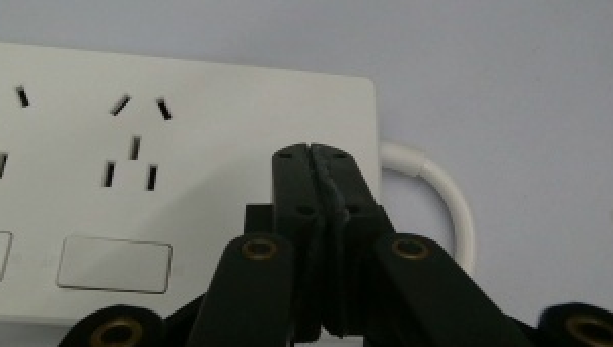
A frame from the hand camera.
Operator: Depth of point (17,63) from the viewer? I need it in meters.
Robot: 0.136 m from the camera.
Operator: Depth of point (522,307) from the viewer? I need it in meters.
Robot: 0.158 m from the camera.
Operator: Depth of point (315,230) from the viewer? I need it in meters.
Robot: 0.081 m from the camera.
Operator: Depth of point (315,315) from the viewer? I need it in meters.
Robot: 0.083 m from the camera.
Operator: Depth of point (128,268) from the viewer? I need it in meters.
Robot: 0.119 m from the camera.
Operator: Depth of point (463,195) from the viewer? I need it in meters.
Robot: 0.169 m from the camera.
